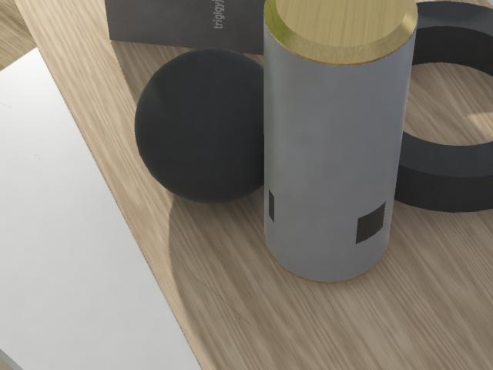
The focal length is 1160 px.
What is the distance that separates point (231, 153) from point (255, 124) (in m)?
0.01

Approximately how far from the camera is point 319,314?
0.48m

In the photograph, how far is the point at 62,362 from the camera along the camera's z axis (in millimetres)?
465

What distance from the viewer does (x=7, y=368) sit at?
47.3 cm

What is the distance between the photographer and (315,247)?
463 mm

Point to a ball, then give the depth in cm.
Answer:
(204, 126), 46.5 cm

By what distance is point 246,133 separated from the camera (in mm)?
469

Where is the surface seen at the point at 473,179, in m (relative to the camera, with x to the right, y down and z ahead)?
(0.096, -0.002, 0.493)

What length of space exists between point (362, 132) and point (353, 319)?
9.7 centimetres

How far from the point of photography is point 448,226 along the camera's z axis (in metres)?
0.51

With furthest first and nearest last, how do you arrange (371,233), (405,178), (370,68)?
(405,178), (371,233), (370,68)

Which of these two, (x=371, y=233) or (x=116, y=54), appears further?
(x=116, y=54)

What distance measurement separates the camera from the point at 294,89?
15.80 inches

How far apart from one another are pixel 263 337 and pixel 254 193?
0.07 metres

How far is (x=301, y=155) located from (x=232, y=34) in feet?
0.51

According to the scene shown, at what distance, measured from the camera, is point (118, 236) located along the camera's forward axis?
1.657ft

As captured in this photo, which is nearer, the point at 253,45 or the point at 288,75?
the point at 288,75

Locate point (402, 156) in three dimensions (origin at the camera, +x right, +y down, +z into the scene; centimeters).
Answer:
(6.7, -1.2, 49.9)
